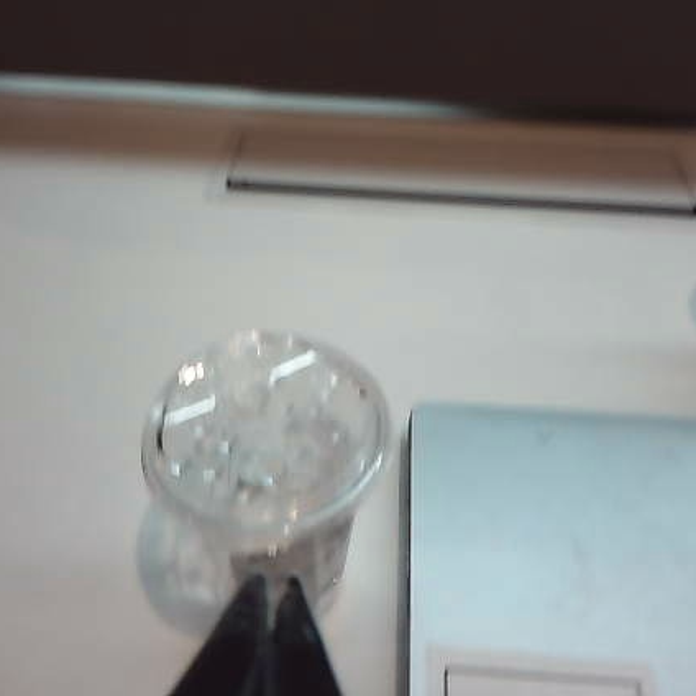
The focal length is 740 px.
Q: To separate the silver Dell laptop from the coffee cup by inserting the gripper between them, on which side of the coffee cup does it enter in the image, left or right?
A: Right.
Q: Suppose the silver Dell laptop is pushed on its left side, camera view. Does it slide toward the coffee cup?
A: No.
